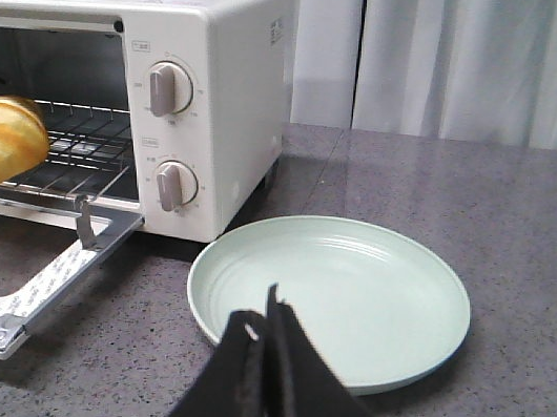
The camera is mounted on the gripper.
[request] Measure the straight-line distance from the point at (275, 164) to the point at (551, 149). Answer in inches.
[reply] About 14.6 inches apart.
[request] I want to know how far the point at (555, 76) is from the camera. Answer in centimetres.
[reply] Its depth is about 67.0 centimetres.
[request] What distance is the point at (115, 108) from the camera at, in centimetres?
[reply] It's roughly 63.5 centimetres from the lens.
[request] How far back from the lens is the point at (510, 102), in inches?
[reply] Looks like 27.5 inches.
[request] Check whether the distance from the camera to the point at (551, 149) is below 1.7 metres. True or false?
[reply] true
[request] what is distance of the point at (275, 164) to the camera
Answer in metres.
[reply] Approximately 0.619 metres.
